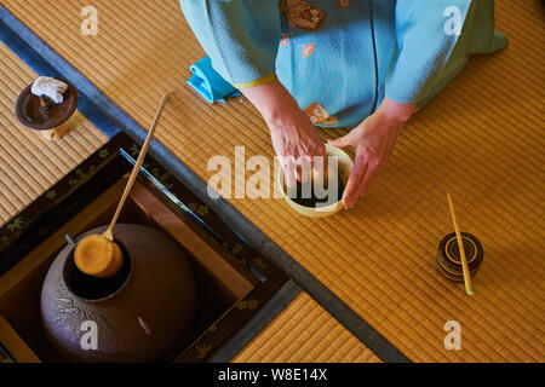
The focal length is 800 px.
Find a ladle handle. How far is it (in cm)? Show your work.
Pixel: (136, 169)
Endpoints: (107, 238), (167, 94)
Apparent span = √((167 - 107)² + (238 - 94)²) = 156 px
Real span ≈ 27.0 cm
Depth = focal length · real span / apparent span = 800 · 27.0 / 156 = 138.5 cm
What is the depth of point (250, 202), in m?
1.572
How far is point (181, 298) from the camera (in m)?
1.419
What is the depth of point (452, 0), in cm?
138.7
